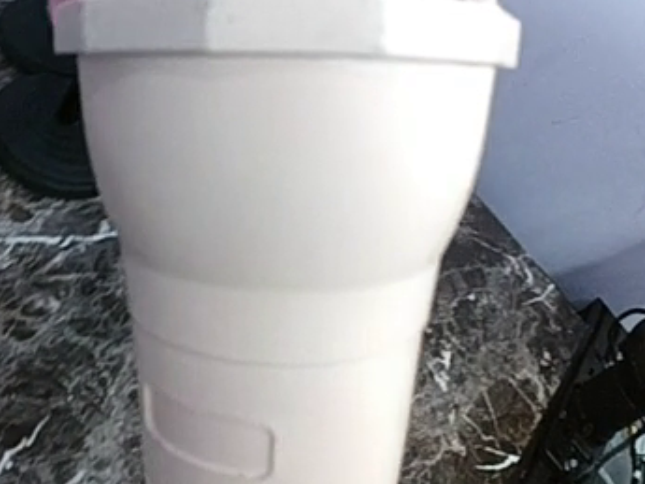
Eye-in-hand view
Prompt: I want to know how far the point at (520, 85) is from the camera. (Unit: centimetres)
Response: approximately 74.9 centimeters

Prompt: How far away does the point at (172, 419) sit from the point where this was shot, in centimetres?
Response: approximately 6.3 centimeters

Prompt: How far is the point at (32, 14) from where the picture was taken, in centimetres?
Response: approximately 47.0 centimeters

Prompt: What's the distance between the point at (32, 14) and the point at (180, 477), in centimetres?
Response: approximately 51.0 centimeters

